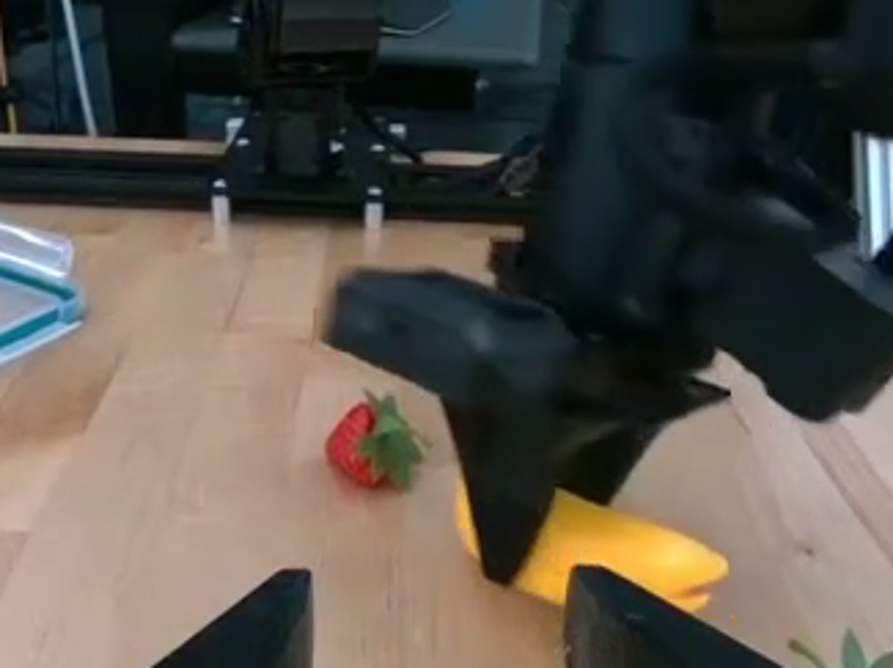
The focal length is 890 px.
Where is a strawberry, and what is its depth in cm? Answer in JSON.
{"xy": [375, 441], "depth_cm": 35.6}
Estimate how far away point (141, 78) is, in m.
0.920
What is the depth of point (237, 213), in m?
0.632
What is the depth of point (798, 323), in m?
0.223
